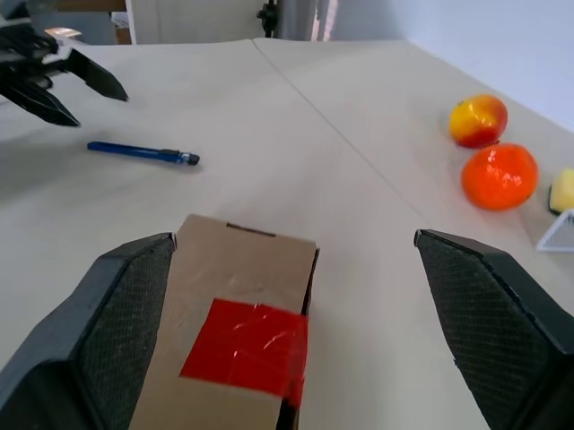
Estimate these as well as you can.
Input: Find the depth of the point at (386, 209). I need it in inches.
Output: roughly 14.3 inches
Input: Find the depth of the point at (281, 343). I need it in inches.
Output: roughly 6.8 inches
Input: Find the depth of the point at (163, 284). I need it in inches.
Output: roughly 3.8 inches
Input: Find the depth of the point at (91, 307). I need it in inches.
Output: roughly 2.4 inches
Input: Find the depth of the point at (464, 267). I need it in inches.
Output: roughly 3.1 inches
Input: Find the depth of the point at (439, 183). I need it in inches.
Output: roughly 16.0 inches
